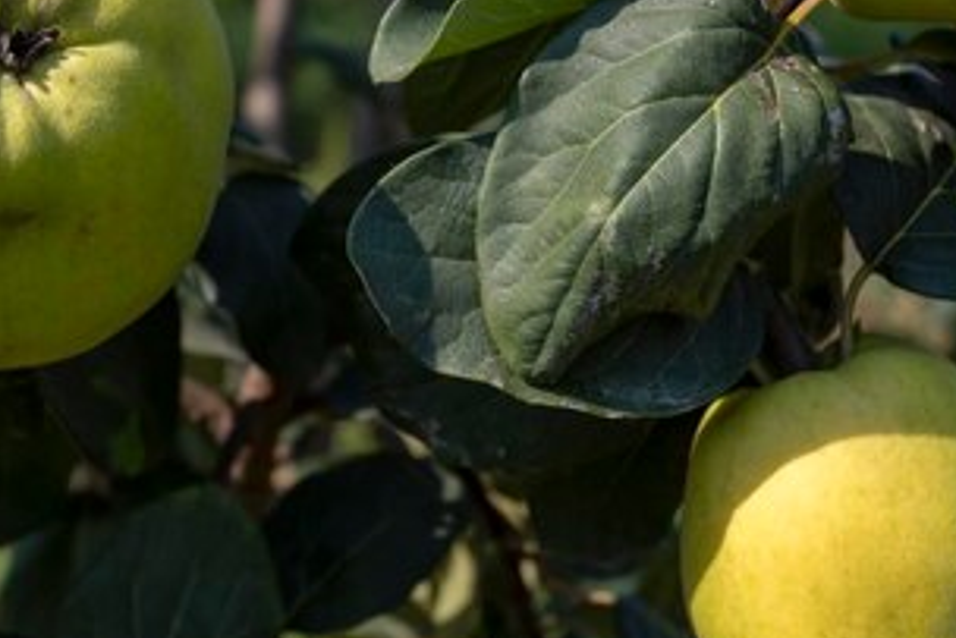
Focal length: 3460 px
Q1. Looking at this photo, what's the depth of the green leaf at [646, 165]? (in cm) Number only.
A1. 55.9

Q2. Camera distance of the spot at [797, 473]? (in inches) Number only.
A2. 22.3

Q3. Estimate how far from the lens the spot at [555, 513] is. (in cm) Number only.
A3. 62.9

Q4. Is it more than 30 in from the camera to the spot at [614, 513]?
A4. nope

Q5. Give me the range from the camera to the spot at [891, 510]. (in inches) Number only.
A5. 21.9

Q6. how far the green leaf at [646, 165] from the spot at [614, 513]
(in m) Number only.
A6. 0.094

